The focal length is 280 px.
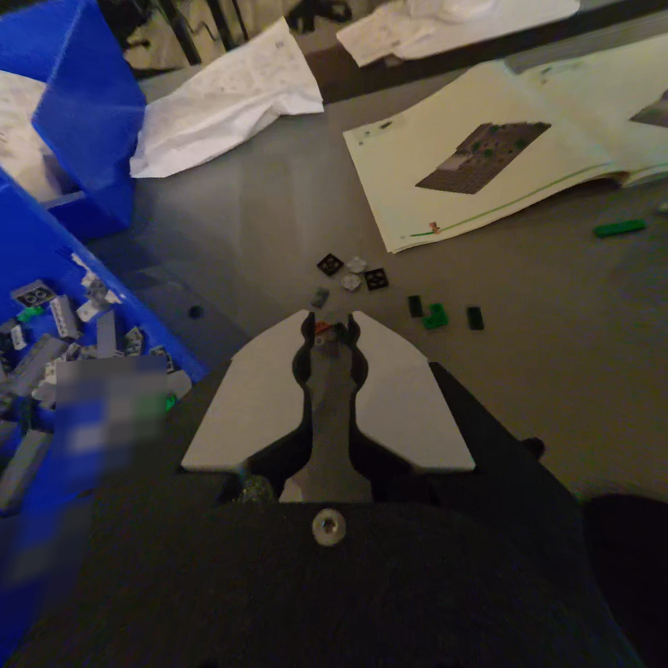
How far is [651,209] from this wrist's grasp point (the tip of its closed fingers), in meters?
0.27

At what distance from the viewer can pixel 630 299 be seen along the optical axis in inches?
7.39

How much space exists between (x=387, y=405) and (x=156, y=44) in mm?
3617

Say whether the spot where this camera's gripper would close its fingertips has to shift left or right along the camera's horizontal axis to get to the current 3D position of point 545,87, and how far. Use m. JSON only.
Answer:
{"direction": "right", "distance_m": 0.211}

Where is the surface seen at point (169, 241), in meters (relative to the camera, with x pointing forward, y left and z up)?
(0.280, 0.164, 0.092)

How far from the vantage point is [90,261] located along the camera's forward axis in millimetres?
155

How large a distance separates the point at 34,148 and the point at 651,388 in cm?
55.9

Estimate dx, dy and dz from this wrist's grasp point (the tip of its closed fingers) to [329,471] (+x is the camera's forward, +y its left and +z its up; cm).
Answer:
(3.0, 0.1, -9.5)

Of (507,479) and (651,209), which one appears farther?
(651,209)

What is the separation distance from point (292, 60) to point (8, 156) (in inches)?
12.81

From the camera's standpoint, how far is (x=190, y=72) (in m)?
0.42

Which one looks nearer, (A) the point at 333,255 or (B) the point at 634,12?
(A) the point at 333,255

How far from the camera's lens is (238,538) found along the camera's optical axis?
0.156 feet

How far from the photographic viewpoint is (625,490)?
14.8cm

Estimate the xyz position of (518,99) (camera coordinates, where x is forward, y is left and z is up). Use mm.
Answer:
(252, -166, 210)

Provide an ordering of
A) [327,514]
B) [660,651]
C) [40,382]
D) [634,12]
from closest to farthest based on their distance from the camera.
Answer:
[327,514] → [660,651] → [40,382] → [634,12]

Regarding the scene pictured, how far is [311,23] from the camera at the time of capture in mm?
1749

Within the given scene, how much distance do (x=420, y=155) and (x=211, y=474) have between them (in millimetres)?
314

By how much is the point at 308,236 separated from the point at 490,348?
0.17m

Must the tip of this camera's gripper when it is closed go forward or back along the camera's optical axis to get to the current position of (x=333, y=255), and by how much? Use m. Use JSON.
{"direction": "forward", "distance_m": 0.094}

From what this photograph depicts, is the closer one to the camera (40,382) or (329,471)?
(329,471)

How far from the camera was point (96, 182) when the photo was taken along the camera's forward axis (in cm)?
25.9

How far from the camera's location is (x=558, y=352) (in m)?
0.18

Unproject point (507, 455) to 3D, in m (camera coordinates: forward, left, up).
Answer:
(0.066, -0.041, -0.029)

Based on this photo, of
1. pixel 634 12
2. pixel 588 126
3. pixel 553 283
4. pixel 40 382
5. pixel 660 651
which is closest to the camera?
pixel 660 651

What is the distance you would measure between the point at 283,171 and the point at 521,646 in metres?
0.35

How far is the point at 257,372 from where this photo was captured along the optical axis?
0.292ft
